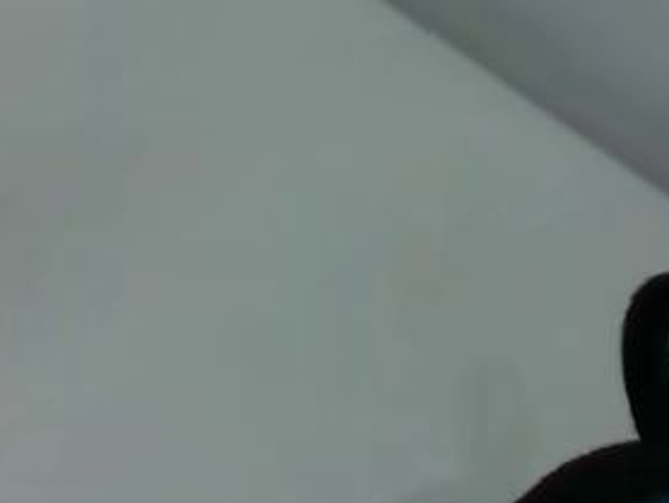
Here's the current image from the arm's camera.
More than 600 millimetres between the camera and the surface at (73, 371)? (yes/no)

no

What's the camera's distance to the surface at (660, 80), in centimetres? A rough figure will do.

around 40 centimetres

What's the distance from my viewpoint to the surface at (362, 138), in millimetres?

around 364 millimetres

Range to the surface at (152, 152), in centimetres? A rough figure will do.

around 34 centimetres

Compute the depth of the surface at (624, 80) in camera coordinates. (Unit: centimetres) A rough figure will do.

around 41 centimetres

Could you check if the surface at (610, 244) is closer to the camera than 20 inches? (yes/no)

yes

